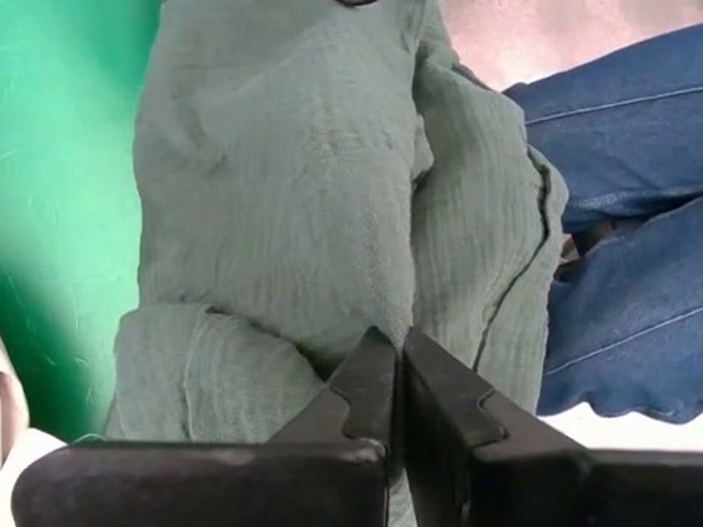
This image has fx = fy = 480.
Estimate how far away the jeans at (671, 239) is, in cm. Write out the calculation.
Physical span ≈ 39.9 cm
Opposite edges: (651, 40), (690, 419)
Apparent span = √((690 - 651)² + (419 - 40)²) = 381 px
Depth = focal length · physical span / apparent span = 480 · 39.9 / 381 = 50.3 cm
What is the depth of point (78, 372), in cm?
26.8
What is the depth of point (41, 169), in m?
0.29
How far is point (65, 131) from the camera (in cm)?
30.0
